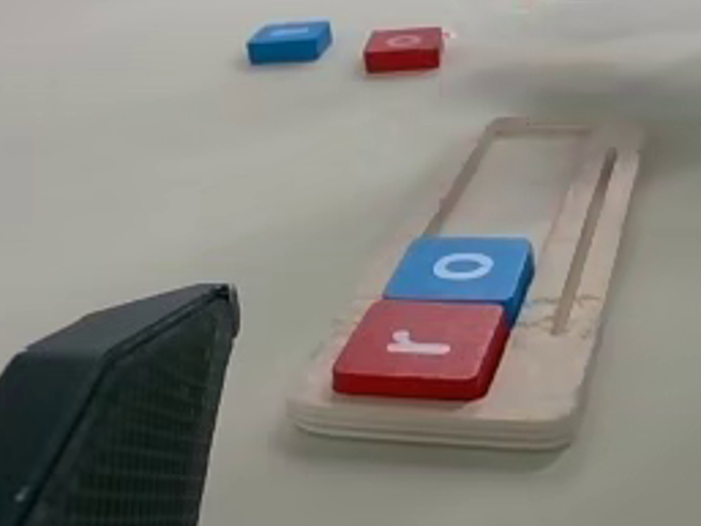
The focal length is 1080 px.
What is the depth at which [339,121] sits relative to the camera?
14.80 inches

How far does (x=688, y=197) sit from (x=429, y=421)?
0.400 ft

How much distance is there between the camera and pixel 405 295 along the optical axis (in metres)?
0.239

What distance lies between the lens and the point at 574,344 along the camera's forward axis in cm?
21.9

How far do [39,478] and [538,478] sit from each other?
0.459 ft

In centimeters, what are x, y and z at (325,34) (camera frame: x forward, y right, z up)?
(45.4, -0.9, 9.6)

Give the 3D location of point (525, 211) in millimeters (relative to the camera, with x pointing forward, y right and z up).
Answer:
(282, 47, 14)

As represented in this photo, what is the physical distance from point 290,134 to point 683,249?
0.156 metres

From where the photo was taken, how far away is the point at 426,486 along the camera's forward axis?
0.649ft

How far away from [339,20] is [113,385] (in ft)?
1.418

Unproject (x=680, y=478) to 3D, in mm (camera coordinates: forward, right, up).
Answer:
(187, 59, -39)

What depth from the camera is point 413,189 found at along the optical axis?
31.8 cm

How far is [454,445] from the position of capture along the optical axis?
0.677 ft

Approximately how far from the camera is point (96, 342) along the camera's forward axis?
8.2 centimetres

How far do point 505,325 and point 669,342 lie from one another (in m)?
0.037

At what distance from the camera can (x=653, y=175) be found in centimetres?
30.1

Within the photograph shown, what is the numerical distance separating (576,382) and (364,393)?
42mm

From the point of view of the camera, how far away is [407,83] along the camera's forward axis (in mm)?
401
